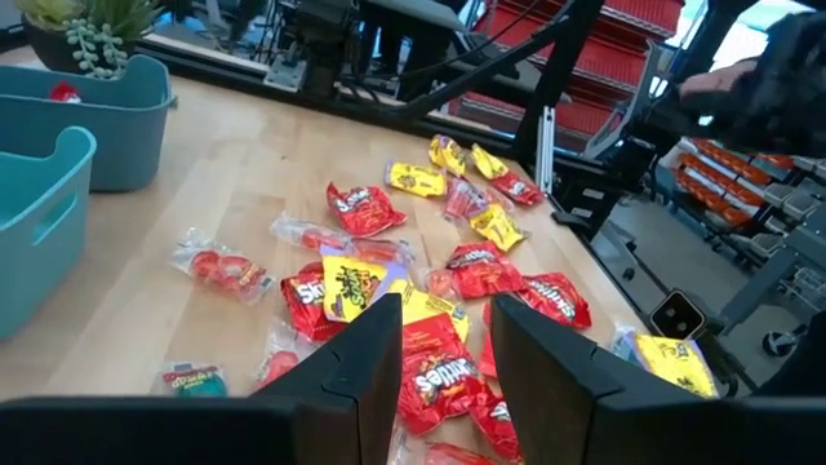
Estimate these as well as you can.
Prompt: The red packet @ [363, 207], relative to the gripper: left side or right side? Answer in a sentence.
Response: Compared with the jaws, the red packet @ [363, 207] is off to the left.

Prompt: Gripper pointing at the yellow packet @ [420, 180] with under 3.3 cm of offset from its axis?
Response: no

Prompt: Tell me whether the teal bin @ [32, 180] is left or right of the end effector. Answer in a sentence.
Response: Aligning the TCP with the teal bin @ [32, 180] requires a shift to the left.

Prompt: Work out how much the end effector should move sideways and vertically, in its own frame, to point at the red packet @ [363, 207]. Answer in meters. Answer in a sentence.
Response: The in-plane displacement from the gripper axis to the red packet @ [363, 207] amounts to 0.066 m to the left and 0.062 m down.

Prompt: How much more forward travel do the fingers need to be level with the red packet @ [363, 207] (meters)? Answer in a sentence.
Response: Counting only the direction the gripper points, the red packet @ [363, 207] is ahead of the jaw tips by 0.316 m.

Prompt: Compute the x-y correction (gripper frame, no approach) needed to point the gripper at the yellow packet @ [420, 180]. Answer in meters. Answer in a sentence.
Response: The in-plane displacement from the gripper axis to the yellow packet @ [420, 180] amounts to 0.007 m to the left and 0.059 m down.

